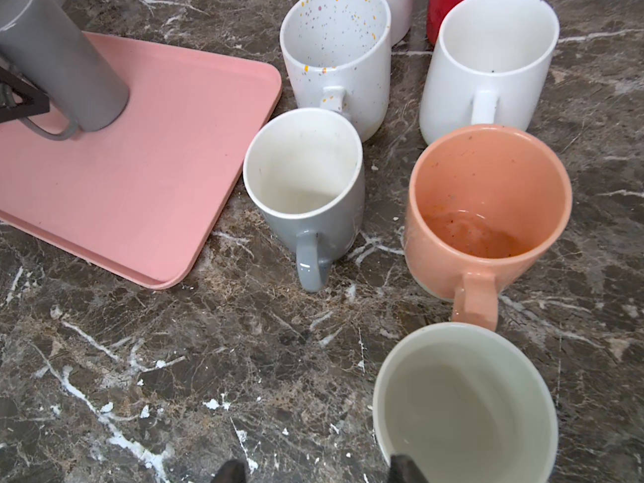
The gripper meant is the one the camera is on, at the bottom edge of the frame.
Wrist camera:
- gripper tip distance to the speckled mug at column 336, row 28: 0.34 meters
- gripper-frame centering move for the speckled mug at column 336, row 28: Right 0.02 meters and up 0.15 meters
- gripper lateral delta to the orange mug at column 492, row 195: Right 0.13 meters
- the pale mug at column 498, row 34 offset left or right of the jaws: Right 0.15 meters
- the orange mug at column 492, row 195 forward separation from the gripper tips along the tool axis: 0.18 meters
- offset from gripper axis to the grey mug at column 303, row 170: Left 0.01 meters and up 0.04 meters
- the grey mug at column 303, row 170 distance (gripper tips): 0.22 meters
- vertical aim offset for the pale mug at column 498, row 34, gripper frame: Up 0.13 meters
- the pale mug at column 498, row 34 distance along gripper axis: 0.25 meters
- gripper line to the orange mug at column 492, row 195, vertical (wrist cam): Up 0.03 meters
